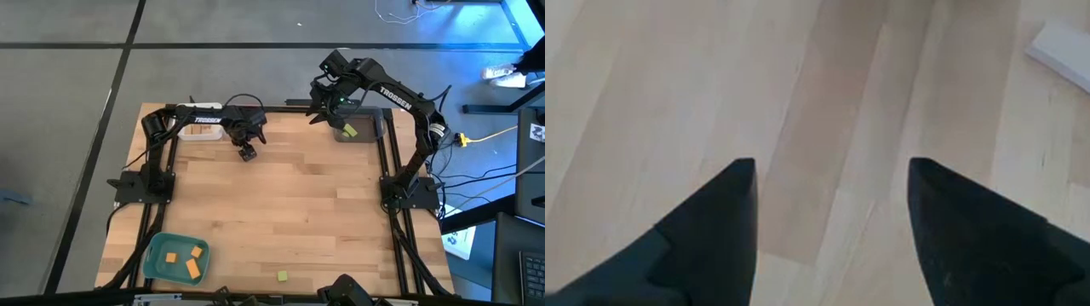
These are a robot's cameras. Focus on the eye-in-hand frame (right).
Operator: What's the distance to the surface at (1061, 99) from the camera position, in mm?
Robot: Roughly 359mm
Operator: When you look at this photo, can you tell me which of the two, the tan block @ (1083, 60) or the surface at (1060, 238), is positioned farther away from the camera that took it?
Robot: The tan block @ (1083, 60)
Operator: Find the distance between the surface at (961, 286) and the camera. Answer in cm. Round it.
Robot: Roughly 9cm
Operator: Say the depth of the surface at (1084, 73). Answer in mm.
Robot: Roughly 352mm
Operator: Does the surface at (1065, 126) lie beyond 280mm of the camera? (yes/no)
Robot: Yes
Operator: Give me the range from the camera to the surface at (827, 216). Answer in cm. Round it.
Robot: Roughly 35cm
